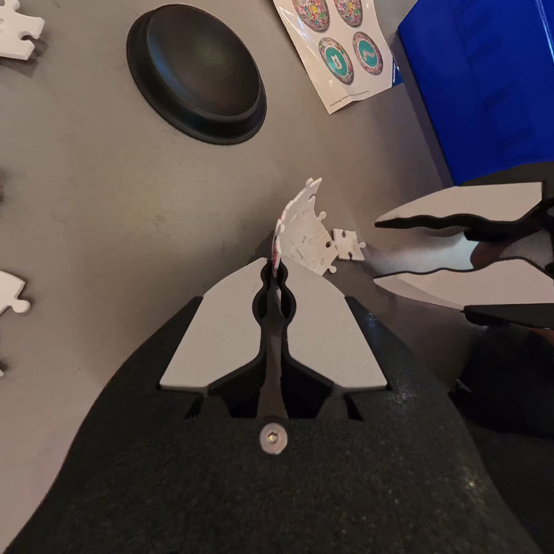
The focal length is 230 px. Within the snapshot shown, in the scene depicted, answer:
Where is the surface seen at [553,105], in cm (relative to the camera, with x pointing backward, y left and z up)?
(-21.3, -25.3, 15.7)

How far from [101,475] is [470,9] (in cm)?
41.4

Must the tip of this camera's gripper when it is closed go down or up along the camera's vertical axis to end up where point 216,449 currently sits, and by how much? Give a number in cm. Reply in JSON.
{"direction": "down", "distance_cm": 4.5}

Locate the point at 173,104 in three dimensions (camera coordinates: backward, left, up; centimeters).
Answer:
(-14.1, 6.3, 10.4)

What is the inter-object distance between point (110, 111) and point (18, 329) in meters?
0.12

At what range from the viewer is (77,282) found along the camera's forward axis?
118 millimetres

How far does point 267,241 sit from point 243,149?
6.9 centimetres

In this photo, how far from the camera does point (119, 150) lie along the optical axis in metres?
0.13

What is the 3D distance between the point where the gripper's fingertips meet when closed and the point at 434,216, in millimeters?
116

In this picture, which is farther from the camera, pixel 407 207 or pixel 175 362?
pixel 407 207

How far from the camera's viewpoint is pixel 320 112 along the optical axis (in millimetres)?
209

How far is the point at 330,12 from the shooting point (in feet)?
0.74

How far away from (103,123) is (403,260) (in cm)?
26.4

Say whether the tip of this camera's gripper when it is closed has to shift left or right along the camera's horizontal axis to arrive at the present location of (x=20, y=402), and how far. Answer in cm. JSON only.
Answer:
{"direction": "left", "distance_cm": 11.4}

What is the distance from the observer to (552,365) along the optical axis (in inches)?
8.66

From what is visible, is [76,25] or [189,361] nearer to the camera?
[189,361]

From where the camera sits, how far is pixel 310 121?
203mm

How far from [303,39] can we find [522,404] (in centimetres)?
38.5

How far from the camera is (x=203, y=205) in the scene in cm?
15.2

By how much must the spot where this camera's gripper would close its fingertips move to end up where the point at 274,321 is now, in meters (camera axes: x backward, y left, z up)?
(-0.024, 0.000, -0.041)

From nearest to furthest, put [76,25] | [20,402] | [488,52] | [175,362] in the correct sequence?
[175,362]
[20,402]
[76,25]
[488,52]

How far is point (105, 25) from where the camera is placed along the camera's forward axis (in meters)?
0.14

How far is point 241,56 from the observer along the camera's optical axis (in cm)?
16.2

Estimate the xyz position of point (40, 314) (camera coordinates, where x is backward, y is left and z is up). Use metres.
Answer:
(-0.110, 0.112, -0.018)

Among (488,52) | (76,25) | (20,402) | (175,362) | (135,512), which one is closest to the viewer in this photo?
(135,512)

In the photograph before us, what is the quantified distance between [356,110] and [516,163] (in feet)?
0.61
